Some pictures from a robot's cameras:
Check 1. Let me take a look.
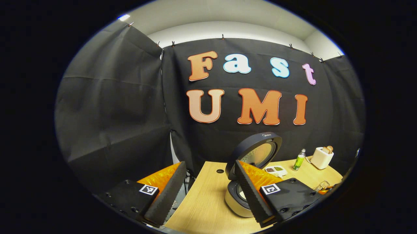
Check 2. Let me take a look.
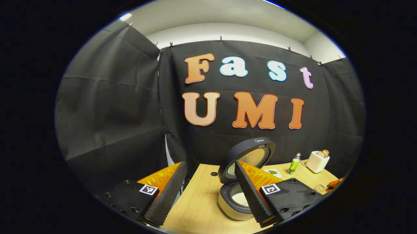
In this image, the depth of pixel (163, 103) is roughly 893 millimetres.
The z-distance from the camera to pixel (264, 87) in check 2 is 722 millimetres.
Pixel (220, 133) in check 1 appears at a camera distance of 856 millimetres.
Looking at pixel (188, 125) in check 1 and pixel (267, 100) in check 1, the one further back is pixel (188, 125) in check 1.
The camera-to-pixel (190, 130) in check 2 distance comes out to 924 millimetres.
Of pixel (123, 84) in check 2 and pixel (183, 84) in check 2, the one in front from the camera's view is pixel (123, 84) in check 2.
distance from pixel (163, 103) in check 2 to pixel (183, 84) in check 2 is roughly 278 millimetres
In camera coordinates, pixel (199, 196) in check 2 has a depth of 427 millimetres.
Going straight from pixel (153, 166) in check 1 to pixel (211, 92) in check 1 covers 839 millimetres.
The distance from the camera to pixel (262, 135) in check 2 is 765 millimetres.
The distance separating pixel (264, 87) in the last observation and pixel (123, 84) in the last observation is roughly 1035 millimetres.
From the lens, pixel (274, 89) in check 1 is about 694 millimetres away.
